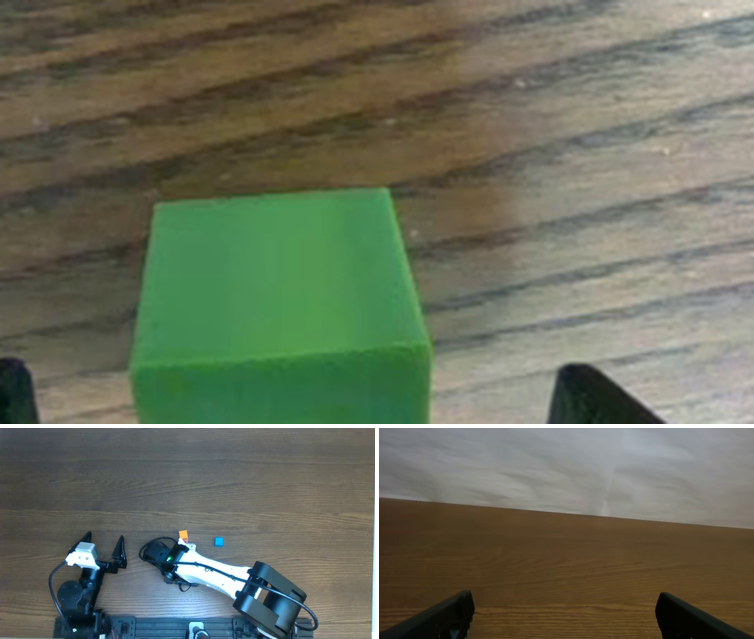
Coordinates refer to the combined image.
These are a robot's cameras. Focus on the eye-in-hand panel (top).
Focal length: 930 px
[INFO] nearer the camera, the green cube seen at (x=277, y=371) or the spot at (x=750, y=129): the green cube seen at (x=277, y=371)
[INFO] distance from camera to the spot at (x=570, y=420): 94 millimetres
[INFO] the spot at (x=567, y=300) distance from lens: 115 millimetres
